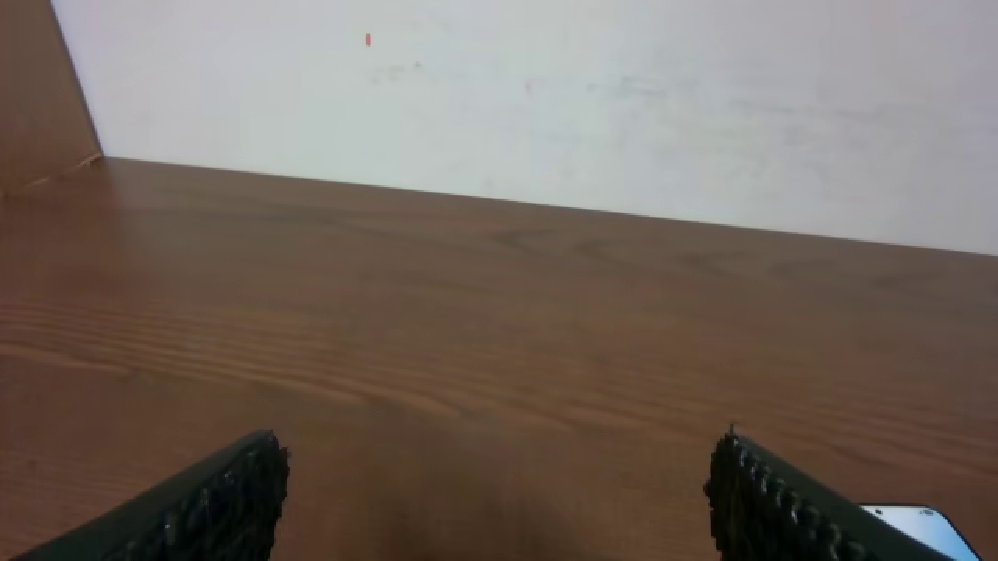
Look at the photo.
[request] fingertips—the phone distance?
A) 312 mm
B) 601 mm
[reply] A) 312 mm
